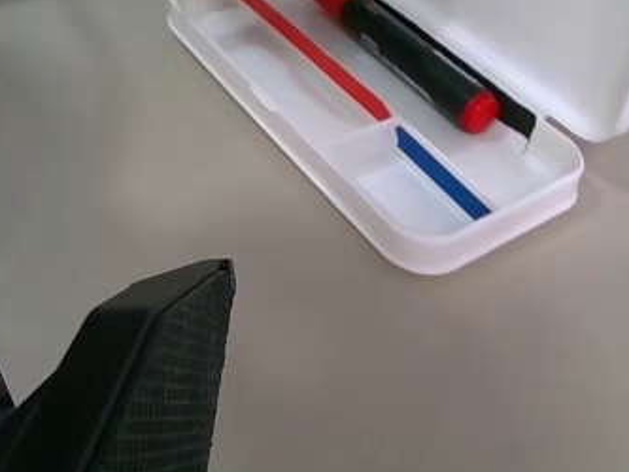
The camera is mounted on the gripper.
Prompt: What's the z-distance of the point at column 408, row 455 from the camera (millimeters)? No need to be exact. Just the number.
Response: 202

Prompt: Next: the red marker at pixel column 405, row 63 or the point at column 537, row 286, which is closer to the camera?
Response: point at column 537, row 286

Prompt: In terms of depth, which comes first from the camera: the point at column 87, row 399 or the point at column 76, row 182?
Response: point at column 87, row 399

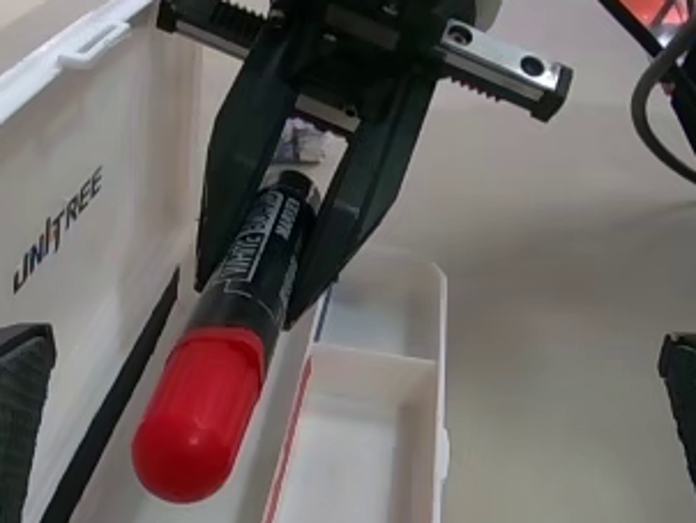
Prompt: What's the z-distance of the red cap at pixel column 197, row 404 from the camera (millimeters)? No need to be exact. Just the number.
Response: 152

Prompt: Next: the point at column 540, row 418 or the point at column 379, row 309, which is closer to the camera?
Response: point at column 540, row 418

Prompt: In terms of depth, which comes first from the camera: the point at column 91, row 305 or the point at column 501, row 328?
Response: point at column 91, row 305

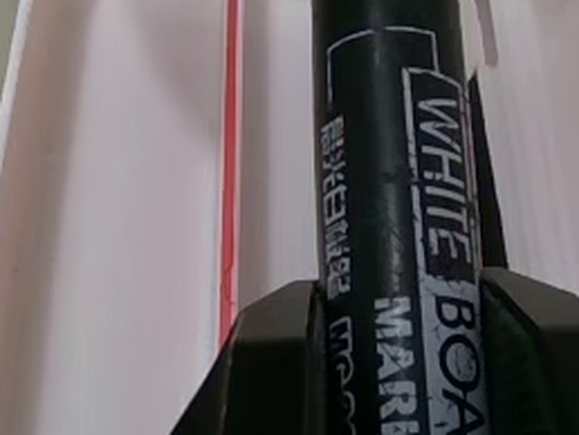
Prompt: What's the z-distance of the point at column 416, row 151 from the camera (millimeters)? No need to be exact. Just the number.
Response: 91

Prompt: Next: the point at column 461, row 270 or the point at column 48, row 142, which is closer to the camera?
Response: point at column 461, row 270

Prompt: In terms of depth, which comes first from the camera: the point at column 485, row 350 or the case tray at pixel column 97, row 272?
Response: point at column 485, row 350

